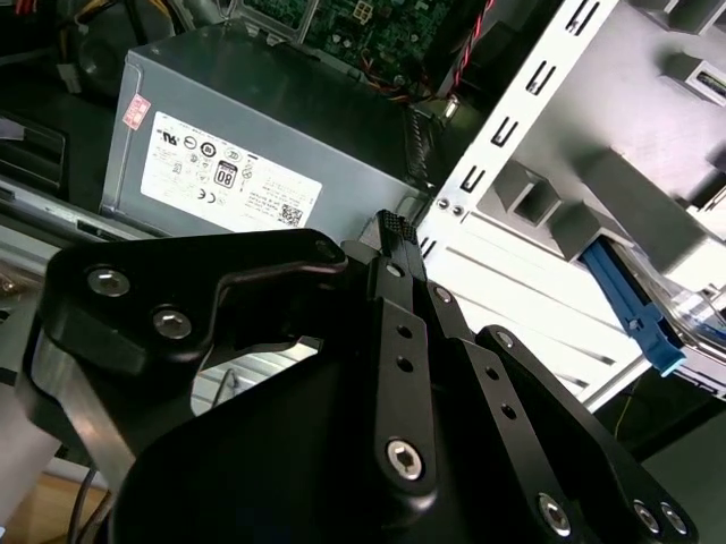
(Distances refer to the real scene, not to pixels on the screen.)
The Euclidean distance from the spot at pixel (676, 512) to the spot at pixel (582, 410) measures 2.4 cm.
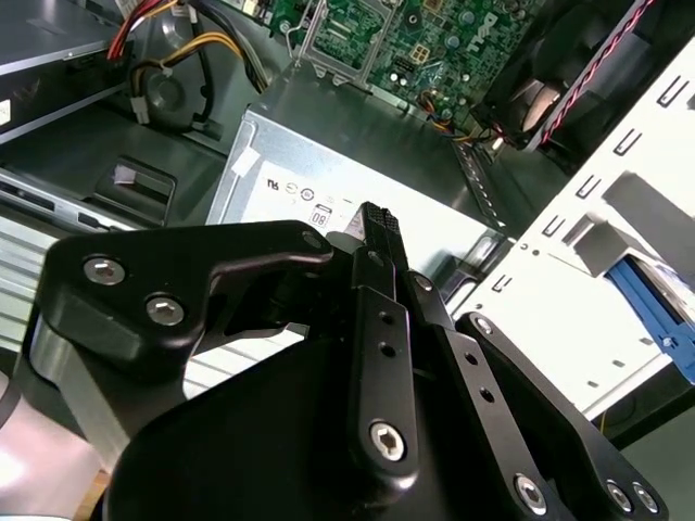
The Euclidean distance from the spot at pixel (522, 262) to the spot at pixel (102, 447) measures 18.8 cm.
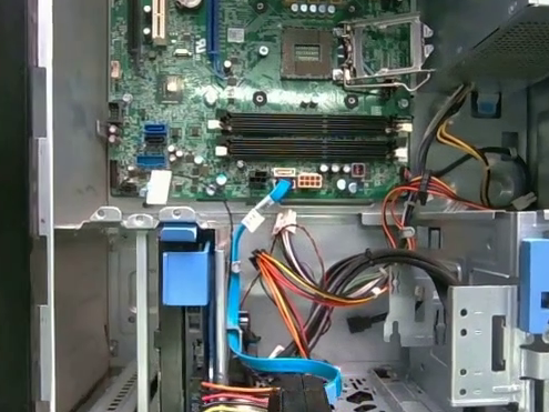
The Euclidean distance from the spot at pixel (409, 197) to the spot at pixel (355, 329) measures 12.0 cm.
